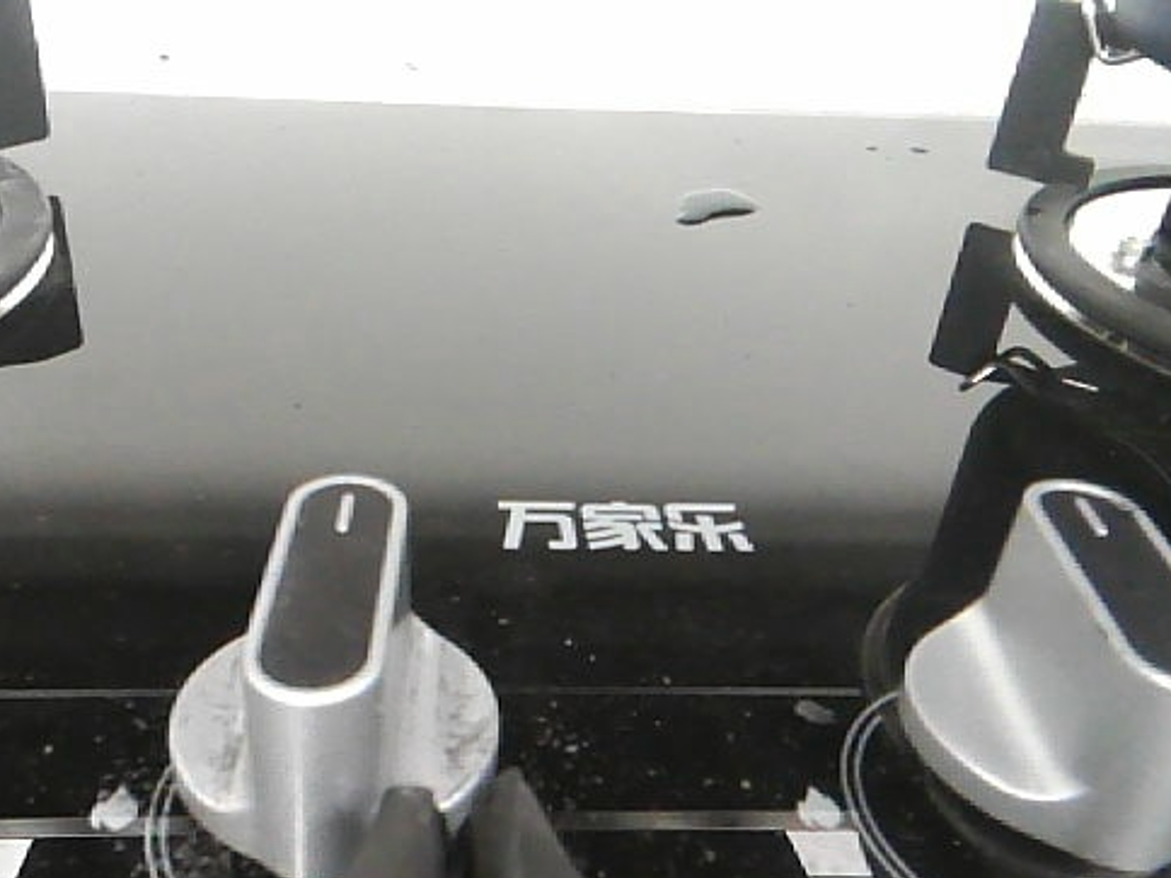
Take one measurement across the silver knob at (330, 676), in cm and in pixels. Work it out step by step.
Actual size ≈ 3.8 cm
Edges: (169, 750), (431, 631)
Size in pixels = √((431 - 169)² + (750 - 631)²) = 288 px
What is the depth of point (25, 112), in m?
0.357
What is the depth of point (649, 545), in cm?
22.7
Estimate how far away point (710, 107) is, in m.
0.483
